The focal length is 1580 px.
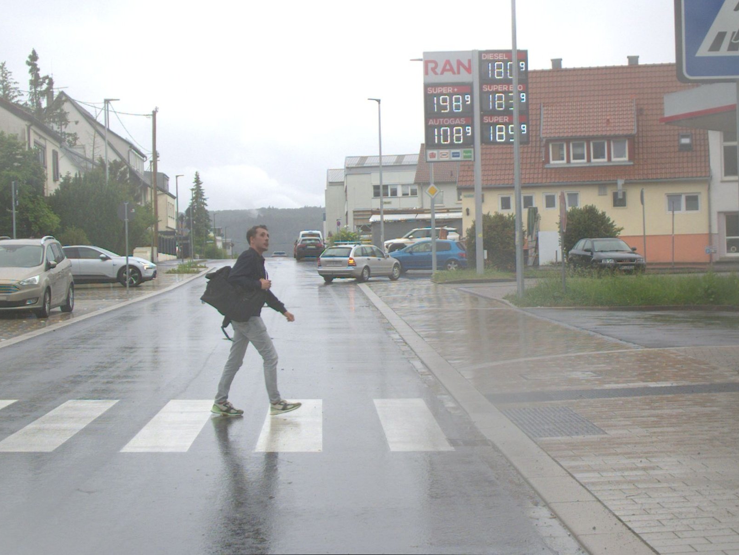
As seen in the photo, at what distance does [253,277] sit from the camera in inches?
556

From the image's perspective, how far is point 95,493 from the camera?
988cm

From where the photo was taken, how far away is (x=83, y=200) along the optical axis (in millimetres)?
70418

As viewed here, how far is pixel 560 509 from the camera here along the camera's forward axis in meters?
9.09

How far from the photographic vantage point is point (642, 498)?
30.4ft

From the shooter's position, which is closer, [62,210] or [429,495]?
[429,495]

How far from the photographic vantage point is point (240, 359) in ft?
46.7

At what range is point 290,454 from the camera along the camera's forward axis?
1182cm

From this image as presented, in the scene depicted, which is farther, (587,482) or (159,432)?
(159,432)

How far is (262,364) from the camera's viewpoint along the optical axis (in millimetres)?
14090

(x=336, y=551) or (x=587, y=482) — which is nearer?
(x=336, y=551)

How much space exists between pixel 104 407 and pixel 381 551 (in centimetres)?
729

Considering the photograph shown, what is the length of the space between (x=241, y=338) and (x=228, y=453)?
3.44ft

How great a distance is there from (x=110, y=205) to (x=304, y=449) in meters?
60.0

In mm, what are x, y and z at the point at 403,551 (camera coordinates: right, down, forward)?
(177, 1403, 8171)

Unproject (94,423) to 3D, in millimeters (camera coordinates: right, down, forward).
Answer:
(-2363, 1243, 13575)

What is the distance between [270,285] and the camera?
1415cm

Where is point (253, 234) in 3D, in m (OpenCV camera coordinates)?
(-1.04, -0.38, 14.22)

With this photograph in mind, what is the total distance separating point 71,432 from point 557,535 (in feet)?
18.4

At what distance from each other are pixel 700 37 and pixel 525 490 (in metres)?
3.05

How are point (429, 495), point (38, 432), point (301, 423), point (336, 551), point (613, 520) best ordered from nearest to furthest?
point (336, 551) < point (613, 520) < point (429, 495) < point (38, 432) < point (301, 423)

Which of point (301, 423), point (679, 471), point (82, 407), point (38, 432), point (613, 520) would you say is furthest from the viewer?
point (82, 407)

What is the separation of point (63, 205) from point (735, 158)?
31088 mm
